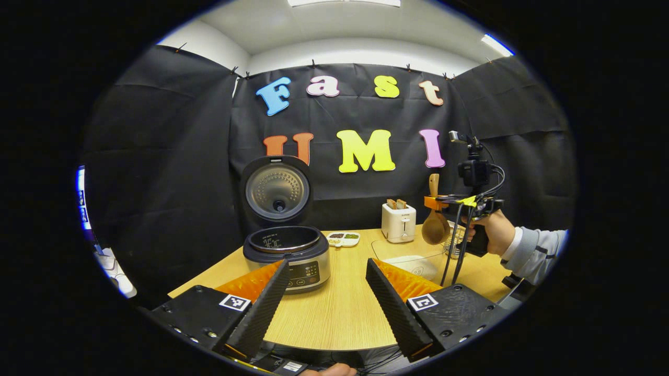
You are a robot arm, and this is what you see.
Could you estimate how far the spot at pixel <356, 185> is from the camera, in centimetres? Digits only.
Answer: 99.2
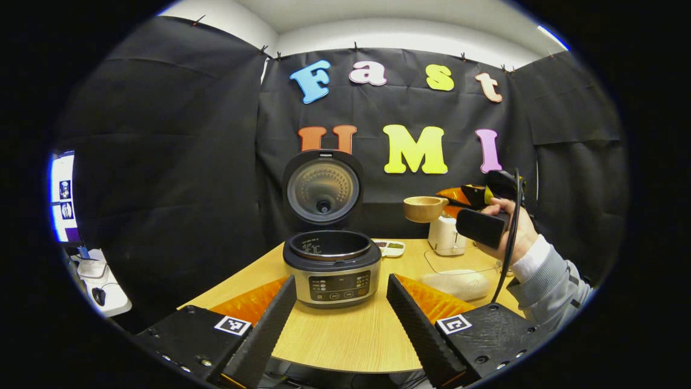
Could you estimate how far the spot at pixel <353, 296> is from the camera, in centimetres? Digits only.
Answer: 35.1
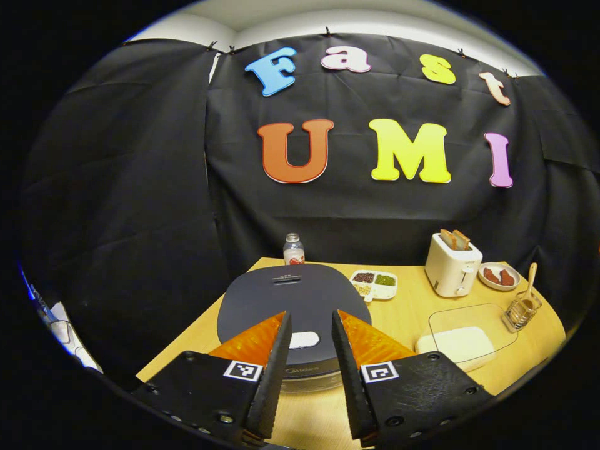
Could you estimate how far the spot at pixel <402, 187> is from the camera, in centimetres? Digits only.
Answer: 71.5
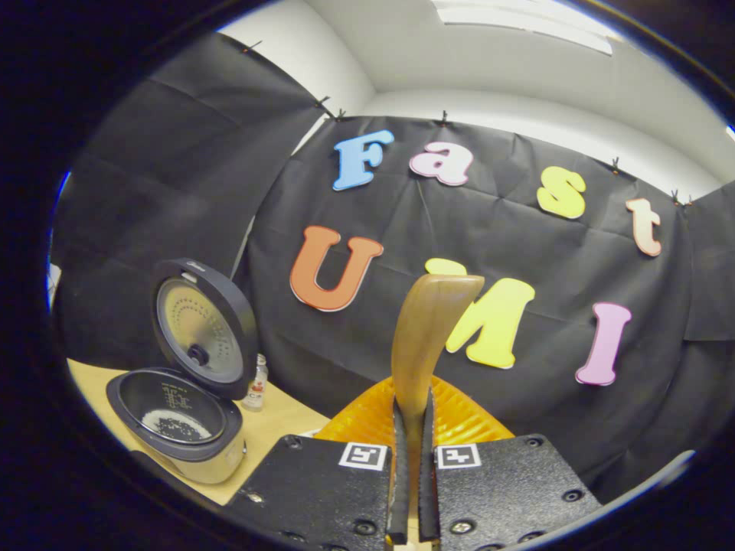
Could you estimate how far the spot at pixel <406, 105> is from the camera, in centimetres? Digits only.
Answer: 130.4
